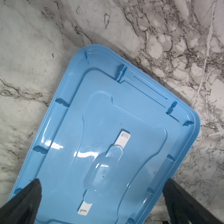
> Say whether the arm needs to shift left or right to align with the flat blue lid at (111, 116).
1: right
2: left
1
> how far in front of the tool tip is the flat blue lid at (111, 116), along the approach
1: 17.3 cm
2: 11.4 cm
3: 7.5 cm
2
